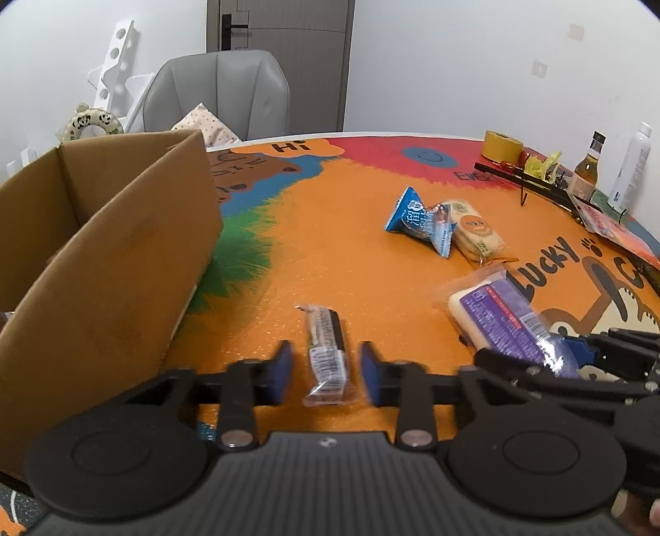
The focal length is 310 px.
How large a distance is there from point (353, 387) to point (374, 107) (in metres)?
1.751

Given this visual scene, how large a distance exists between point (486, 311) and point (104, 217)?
0.204 meters

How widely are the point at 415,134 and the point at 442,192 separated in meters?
0.289

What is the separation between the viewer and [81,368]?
81 mm

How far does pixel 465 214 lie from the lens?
0.267m

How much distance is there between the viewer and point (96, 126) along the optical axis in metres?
1.068

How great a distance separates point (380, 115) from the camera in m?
1.518

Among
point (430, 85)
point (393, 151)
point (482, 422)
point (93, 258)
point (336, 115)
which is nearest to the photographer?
point (482, 422)

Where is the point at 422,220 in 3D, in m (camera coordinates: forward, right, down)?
(0.248, 0.081, -0.047)

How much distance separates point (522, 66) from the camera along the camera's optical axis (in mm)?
671

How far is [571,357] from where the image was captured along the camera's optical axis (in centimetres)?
12.9

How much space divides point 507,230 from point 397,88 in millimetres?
1359

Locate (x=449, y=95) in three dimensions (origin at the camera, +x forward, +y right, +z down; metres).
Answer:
(1.028, 0.502, -0.739)

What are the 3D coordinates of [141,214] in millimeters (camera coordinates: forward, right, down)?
(118, -83, -27)

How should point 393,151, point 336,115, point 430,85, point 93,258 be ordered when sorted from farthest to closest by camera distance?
point 336,115 > point 430,85 > point 393,151 > point 93,258

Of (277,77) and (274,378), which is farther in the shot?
(277,77)

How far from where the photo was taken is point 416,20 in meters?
1.006

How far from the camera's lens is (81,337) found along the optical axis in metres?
0.083

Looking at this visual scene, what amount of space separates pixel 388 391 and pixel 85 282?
116 mm

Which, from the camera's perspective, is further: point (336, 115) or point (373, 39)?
point (336, 115)

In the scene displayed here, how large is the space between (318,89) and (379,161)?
1687 mm

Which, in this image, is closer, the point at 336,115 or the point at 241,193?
the point at 241,193

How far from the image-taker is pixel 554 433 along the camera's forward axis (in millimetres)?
50
